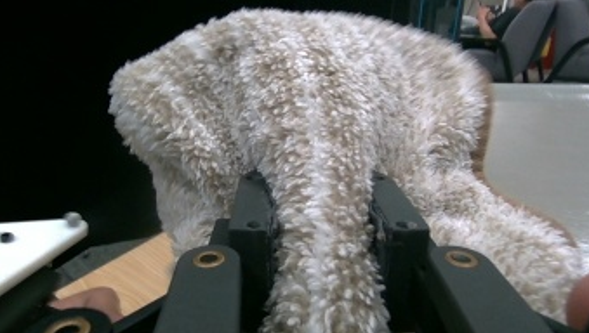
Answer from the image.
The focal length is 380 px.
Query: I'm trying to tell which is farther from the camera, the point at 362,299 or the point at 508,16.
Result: point at 508,16
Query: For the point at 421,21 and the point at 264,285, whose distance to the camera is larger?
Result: point at 421,21
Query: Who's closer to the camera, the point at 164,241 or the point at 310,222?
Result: point at 310,222
